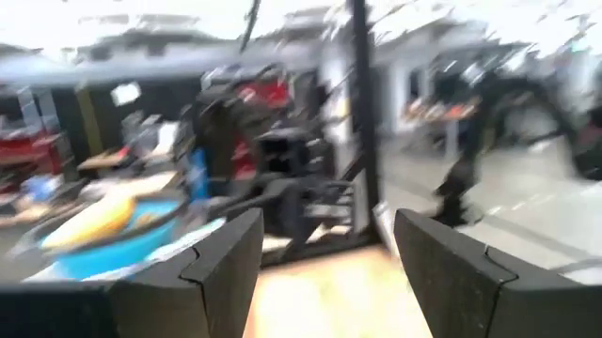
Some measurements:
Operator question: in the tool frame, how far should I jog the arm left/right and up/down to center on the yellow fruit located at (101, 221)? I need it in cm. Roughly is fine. left by 29; down by 15
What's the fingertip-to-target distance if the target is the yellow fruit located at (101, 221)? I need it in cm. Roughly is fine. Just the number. 42
